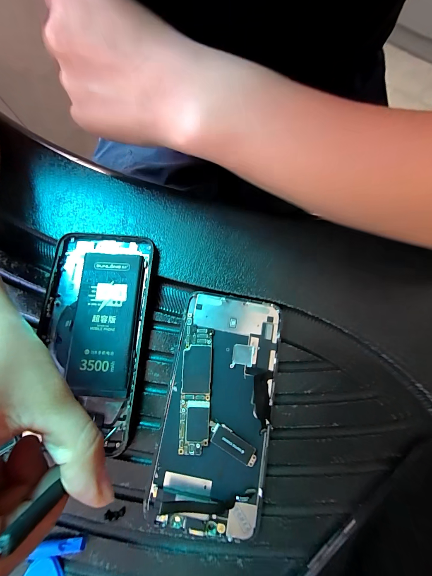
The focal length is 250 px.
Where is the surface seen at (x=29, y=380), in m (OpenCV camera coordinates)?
(-0.084, 0.041, 0.112)

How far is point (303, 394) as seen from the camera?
0.17m

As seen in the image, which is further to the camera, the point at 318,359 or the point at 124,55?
the point at 318,359

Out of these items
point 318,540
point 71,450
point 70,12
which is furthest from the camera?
point 318,540

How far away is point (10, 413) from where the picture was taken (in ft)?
0.34

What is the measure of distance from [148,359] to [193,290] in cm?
6.0

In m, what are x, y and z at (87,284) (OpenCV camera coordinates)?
(-0.096, -0.003, 0.184)

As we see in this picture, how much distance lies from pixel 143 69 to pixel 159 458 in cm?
23.8

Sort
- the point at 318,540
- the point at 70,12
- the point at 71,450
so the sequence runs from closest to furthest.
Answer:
the point at 71,450 → the point at 70,12 → the point at 318,540

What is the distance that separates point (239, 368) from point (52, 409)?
0.361 feet

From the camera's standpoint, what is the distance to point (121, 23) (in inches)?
5.28

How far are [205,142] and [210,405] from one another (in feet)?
0.55

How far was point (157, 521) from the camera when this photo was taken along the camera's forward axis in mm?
153

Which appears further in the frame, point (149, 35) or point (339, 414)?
point (339, 414)

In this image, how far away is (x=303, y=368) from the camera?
0.18m

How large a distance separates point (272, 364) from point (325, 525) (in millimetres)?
101

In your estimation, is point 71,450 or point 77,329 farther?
point 77,329

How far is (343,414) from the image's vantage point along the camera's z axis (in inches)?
6.70

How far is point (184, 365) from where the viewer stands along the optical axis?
0.569 ft

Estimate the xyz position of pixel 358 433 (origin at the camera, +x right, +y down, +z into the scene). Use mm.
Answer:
(96, 98, 167)

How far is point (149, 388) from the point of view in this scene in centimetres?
17.6

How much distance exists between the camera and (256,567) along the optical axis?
5.93 inches

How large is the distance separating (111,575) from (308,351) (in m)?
0.18
